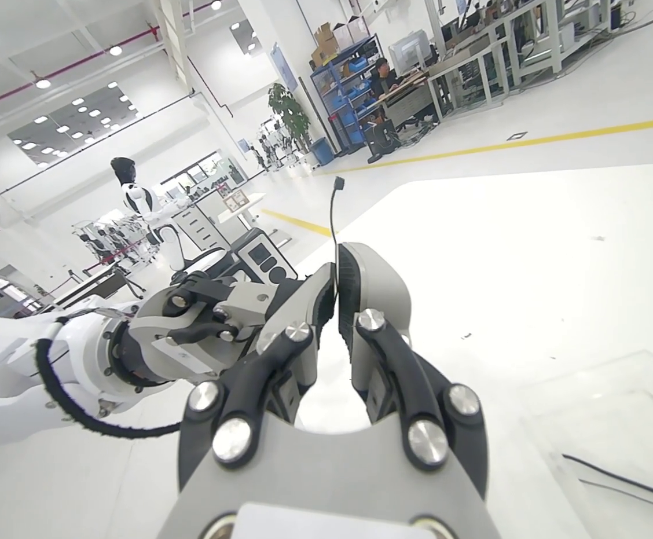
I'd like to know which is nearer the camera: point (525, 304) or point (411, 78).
Point (525, 304)

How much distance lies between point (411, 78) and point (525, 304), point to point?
~444.7 cm

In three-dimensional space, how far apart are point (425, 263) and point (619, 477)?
~30.7 cm

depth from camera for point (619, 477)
~16.9 cm

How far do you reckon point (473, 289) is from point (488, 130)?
~307.1 cm

